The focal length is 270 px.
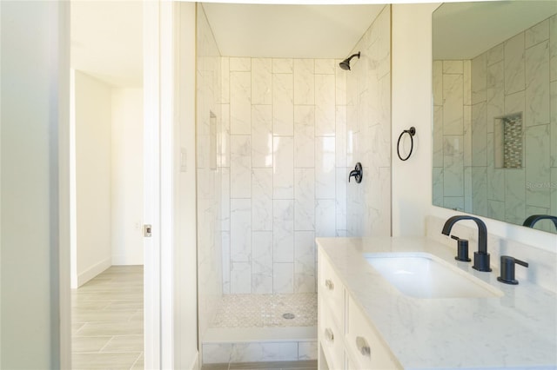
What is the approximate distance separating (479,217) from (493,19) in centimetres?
79

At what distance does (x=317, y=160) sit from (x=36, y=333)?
2541 mm

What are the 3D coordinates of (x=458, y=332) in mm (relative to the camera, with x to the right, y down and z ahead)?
(393, 323, 600)

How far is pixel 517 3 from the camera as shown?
984 millimetres

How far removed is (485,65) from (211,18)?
6.18ft

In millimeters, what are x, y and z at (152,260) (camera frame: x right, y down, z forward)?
(-634, 379, 1382)

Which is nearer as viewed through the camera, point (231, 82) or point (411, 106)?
point (411, 106)

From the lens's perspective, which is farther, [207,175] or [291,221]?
[291,221]

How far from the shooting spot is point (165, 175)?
1.39 metres

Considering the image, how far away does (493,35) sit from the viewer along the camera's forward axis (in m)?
1.07

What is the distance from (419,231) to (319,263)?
0.62 metres

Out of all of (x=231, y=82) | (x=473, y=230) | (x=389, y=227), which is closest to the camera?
(x=473, y=230)

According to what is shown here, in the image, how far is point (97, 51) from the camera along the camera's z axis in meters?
2.65

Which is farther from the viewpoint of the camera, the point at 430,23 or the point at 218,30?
the point at 218,30

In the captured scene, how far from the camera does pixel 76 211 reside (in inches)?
124

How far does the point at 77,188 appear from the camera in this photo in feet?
10.3

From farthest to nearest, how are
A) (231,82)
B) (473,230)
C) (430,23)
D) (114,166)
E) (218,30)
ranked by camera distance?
(114,166)
(231,82)
(218,30)
(430,23)
(473,230)

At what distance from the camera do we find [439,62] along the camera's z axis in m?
1.36

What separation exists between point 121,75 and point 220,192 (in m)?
1.93

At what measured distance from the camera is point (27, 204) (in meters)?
0.57

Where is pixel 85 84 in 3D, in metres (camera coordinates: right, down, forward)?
(-2.28, -1.19, 3.24)

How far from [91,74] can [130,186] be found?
1439 millimetres

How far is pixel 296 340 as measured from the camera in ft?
6.50
